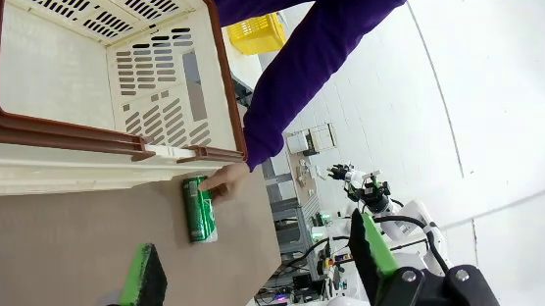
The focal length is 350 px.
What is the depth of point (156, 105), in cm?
52.7
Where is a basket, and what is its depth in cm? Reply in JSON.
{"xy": [54, 70], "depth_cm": 43.4}
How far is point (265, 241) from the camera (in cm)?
114.6
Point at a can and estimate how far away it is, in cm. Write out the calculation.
Location: (198, 208)
Endpoints: (186, 211), (212, 207)
Span in the image = √((212 - 186)² + (211 - 207)²) = 26 px
Actual span ≈ 5.5 cm
Distance = focal length × actual span / span in the image = 350 × 5.5 / 26 = 74.0 cm
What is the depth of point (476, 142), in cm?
361.2
